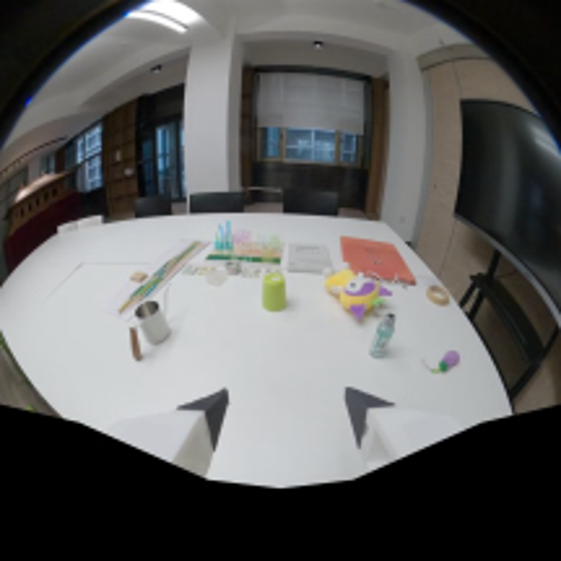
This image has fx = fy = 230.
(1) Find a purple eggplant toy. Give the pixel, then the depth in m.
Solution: (448, 362), 0.420 m
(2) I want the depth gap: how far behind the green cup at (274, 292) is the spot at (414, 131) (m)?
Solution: 1.528 m
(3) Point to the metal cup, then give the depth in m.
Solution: (151, 320), 0.482 m
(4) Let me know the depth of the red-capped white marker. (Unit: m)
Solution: This photo doesn't show any red-capped white marker.
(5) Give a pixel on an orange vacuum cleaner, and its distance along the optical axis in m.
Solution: This photo doesn't show any orange vacuum cleaner.
